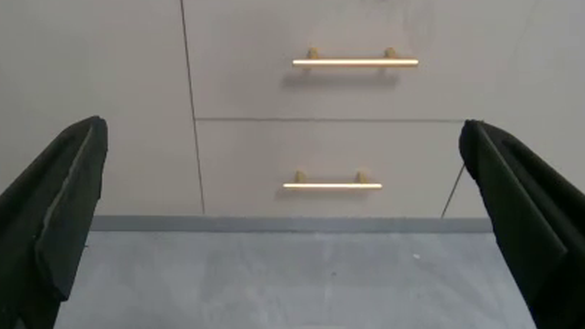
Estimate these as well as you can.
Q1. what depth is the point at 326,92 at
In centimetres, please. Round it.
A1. 62 centimetres

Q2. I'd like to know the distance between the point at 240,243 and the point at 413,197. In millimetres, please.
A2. 303 millimetres

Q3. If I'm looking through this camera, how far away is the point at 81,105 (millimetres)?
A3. 608 millimetres

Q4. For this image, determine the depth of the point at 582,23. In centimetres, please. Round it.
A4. 58 centimetres

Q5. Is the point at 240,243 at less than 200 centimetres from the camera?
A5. yes

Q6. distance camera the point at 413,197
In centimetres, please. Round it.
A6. 81 centimetres

